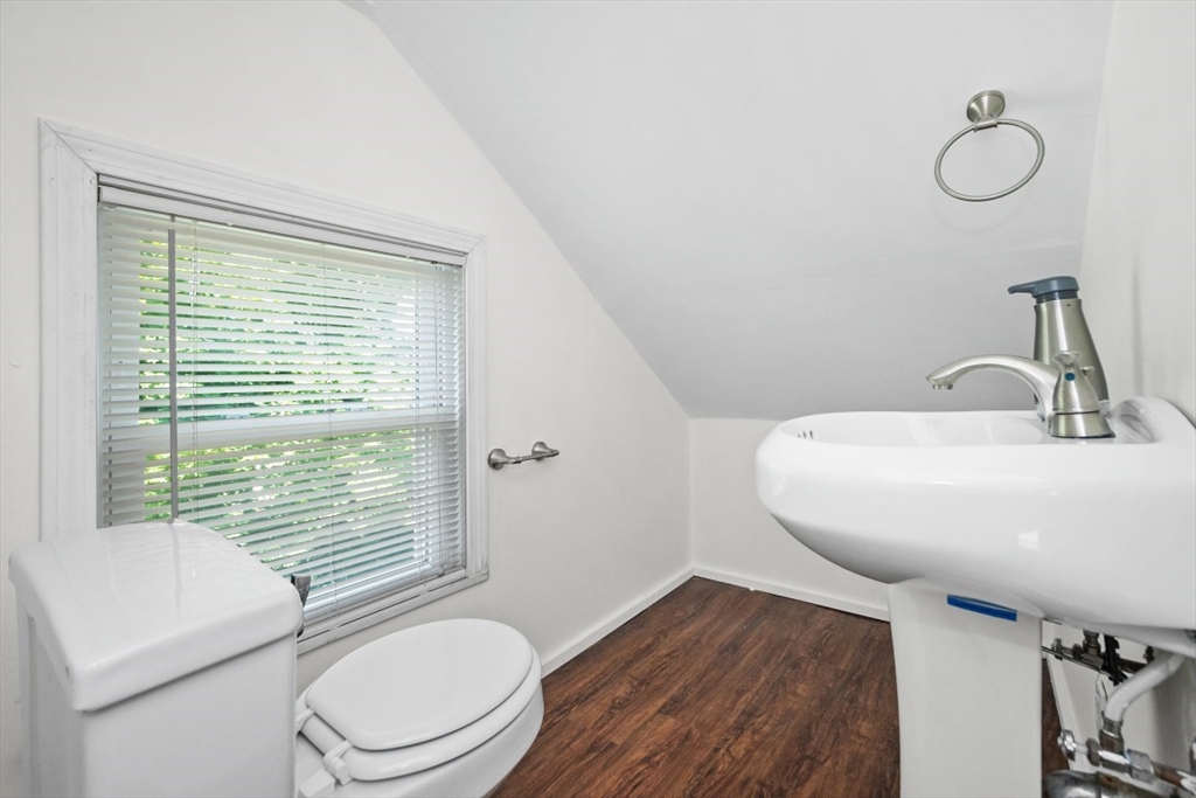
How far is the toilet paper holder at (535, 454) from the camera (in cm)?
145.2
